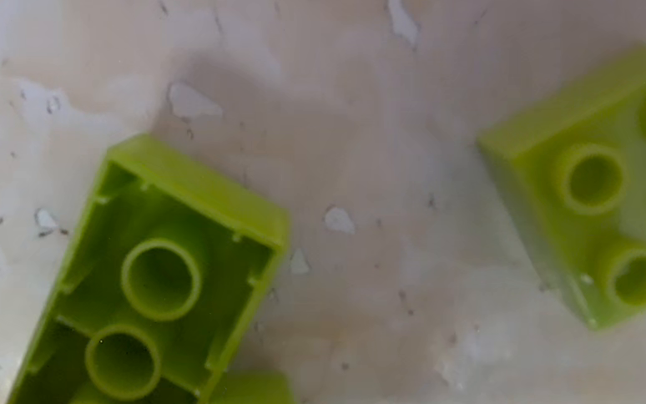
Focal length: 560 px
the surface at 74,247 depth estimate: 85 millimeters
the surface at 34,157 distance from viewpoint: 107 millimeters
the surface at 281,207 camera range: 111 millimeters
estimated depth of the surface at 356,160: 109 millimeters
the surface at 499,214 to the surface at 74,247 straight line: 77 millimeters
